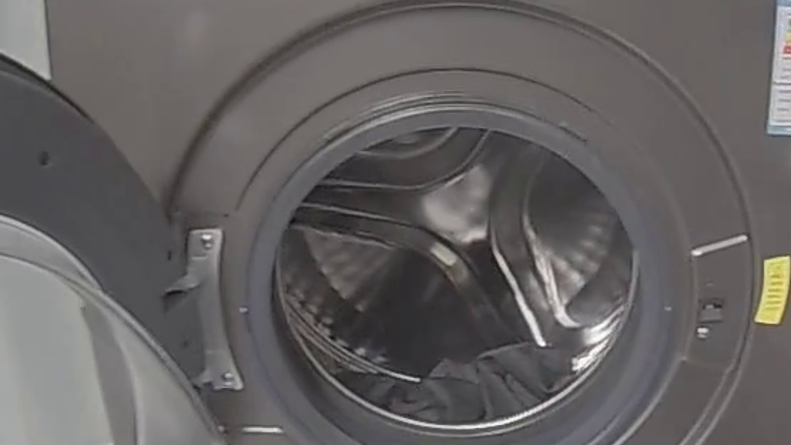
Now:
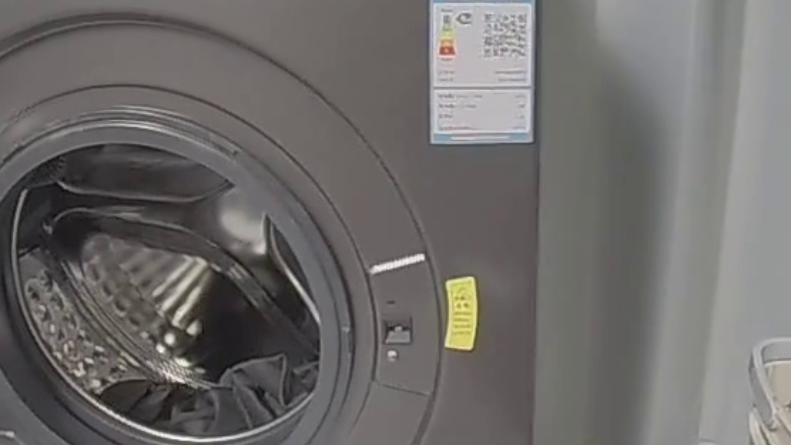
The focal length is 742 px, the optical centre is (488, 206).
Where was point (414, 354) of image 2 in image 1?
[723, 331]
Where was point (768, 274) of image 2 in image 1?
out of view
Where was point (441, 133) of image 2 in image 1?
[777, 124]
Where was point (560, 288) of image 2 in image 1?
hidden
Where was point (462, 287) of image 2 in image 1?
[777, 266]
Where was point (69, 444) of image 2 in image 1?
[348, 437]
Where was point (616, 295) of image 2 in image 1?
hidden
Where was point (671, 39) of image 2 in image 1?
out of view
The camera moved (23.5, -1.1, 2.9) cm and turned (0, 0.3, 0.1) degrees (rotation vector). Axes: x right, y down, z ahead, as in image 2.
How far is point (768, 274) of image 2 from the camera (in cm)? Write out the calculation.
Same point in image 1: out of view, so can't triangulate
Depth by eye: about 101.9 cm
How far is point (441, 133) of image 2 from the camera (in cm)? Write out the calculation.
Same point in image 1: (777, 124)
Lens distortion: too large to triangulate
Depth by eye: about 48.6 cm
